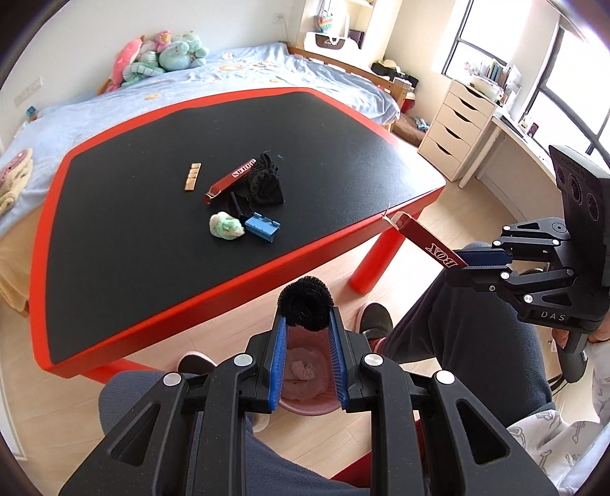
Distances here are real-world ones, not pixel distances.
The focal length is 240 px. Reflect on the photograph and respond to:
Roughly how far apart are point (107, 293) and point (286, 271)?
0.196m

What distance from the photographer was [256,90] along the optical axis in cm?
50.2

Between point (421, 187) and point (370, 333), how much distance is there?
1.399ft

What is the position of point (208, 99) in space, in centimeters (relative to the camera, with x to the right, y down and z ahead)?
(-24.2, -38.7, 44.0)

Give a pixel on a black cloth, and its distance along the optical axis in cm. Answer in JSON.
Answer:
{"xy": [265, 179], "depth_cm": 24.9}

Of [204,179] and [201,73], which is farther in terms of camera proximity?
[201,73]

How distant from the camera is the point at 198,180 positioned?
0.909 ft

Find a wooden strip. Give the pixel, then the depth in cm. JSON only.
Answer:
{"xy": [191, 176], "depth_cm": 27.3}

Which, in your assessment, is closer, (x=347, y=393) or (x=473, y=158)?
(x=347, y=393)

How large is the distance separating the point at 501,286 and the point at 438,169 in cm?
164.7

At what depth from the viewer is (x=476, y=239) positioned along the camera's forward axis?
108.1 centimetres

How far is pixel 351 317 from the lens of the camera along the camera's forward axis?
2.341 feet

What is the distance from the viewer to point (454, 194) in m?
1.289

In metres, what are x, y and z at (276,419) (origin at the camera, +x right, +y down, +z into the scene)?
(-0.084, 0.426, 0.511)

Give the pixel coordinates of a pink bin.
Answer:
(305, 406)

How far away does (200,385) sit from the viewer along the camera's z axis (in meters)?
0.070

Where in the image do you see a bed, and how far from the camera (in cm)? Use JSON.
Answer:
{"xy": [236, 76], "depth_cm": 77.5}

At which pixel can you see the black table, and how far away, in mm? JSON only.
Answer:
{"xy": [153, 214], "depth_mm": 235}

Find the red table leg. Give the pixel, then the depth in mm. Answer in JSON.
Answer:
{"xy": [376, 260], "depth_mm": 630}

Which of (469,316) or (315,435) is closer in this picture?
(469,316)

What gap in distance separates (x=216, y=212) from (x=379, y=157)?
0.981ft

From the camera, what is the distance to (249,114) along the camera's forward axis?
1.333ft

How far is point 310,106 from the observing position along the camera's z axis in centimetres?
47.6
